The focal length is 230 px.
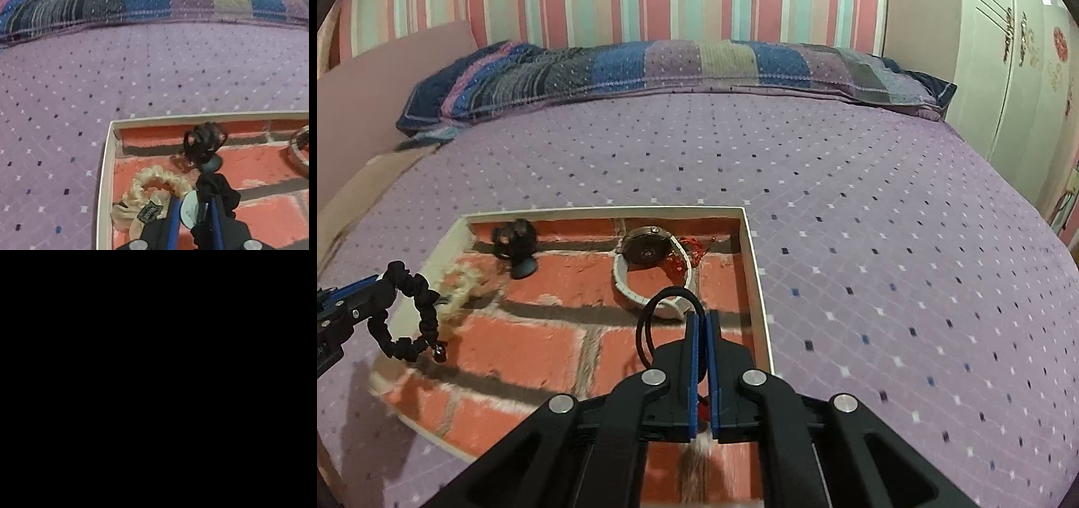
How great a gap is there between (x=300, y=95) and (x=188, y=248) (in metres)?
0.361

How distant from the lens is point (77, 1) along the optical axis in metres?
0.790

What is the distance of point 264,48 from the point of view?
0.586m

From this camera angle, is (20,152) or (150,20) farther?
(150,20)

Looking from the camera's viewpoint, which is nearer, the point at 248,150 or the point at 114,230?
the point at 114,230

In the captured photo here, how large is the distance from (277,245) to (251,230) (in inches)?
1.19

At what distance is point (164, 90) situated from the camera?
15.74 inches

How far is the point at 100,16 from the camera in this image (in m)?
0.778

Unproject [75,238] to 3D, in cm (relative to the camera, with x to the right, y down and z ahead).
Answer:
(-8.2, 11.0, 20.2)

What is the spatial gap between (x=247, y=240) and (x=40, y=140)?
0.328 metres

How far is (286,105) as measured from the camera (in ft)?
1.154

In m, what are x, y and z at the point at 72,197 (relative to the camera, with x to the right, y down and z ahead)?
(-0.095, 0.080, 0.242)

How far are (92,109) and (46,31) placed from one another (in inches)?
24.31

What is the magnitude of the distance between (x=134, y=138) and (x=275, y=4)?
0.896 metres

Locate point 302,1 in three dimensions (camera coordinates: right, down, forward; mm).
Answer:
(681, -629, 837)

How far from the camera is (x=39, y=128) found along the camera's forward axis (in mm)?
345

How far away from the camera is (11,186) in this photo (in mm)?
255

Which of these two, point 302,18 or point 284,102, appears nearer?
point 284,102

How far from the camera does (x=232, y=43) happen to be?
61.1 cm

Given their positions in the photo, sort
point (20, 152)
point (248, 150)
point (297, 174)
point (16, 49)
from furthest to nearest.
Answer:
1. point (16, 49)
2. point (20, 152)
3. point (248, 150)
4. point (297, 174)

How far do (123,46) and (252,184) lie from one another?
51.0 centimetres

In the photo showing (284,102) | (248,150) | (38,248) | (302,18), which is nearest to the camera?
(38,248)

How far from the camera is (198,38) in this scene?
640 millimetres
